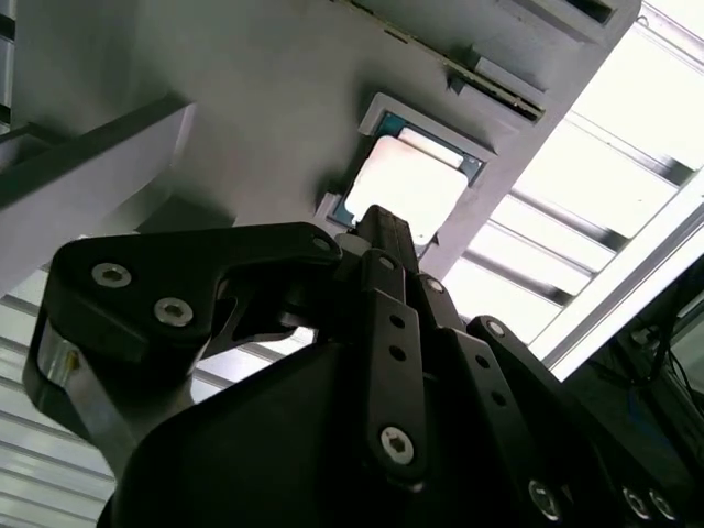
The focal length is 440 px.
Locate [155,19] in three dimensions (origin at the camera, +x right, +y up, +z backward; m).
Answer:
(-0.078, 0.097, -0.172)

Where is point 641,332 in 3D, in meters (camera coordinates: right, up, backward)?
(0.798, -0.194, -1.182)

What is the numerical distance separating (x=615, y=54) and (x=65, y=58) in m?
0.23

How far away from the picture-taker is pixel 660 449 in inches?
58.80

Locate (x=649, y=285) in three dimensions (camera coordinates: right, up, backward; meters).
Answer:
(0.157, -0.012, -0.226)

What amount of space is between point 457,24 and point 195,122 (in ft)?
0.38

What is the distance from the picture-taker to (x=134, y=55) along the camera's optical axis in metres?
0.18

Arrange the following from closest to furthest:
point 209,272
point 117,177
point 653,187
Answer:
1. point 209,272
2. point 117,177
3. point 653,187

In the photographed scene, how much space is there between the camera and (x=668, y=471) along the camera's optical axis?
1.55m

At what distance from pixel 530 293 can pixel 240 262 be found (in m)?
0.19

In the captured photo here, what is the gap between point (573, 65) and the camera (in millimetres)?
171

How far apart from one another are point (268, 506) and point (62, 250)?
0.06m

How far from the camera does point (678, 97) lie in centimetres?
17.9

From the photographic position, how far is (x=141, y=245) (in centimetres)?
8.4

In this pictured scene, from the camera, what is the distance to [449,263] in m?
0.22

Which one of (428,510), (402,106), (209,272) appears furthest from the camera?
(402,106)

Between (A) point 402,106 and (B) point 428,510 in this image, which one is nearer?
(B) point 428,510

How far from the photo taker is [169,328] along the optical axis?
70 millimetres

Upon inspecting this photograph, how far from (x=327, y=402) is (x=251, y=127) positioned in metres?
0.15

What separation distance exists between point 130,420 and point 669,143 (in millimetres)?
227

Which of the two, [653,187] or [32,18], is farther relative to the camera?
[653,187]

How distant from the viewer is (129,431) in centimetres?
6.3

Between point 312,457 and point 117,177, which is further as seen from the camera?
point 117,177
